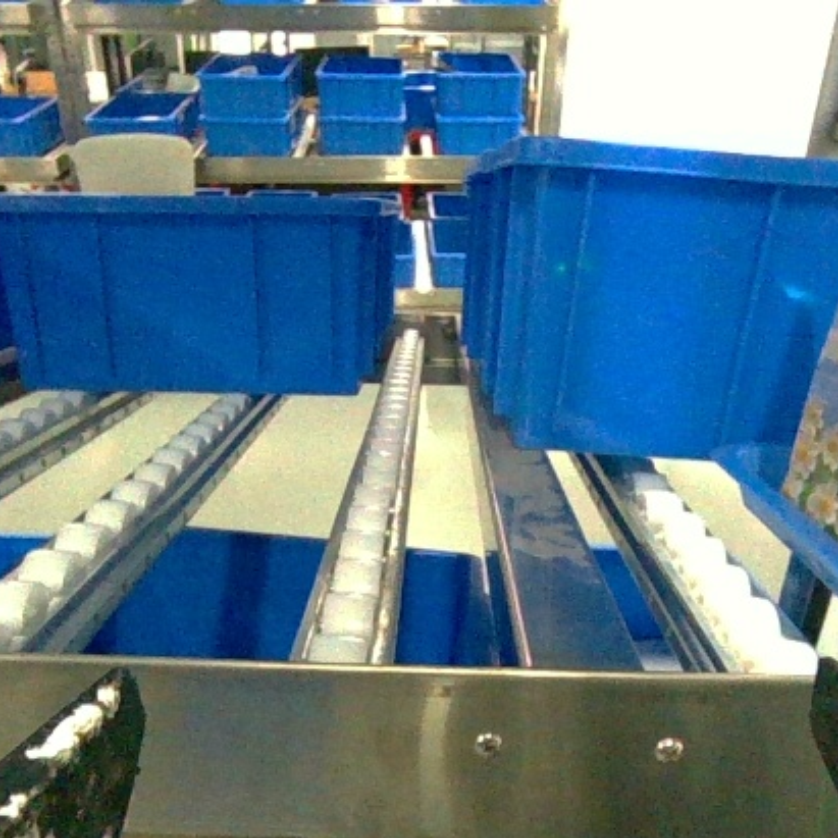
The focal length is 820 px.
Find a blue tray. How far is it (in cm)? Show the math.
Pixel: (661, 284)
Opposite edges: (739, 441), (761, 157)
Size in pixels = √((761 - 739)² + (441 - 157)²) = 285 px
Actual size ≈ 15.6 cm
Distance = focal length · actual size / size in pixels = 820 · 15.6 / 285 = 44.9 cm
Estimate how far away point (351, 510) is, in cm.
45.7
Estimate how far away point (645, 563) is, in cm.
45.1
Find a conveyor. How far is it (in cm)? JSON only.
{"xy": [624, 816], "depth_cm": 25.9}
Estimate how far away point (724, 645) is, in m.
0.334
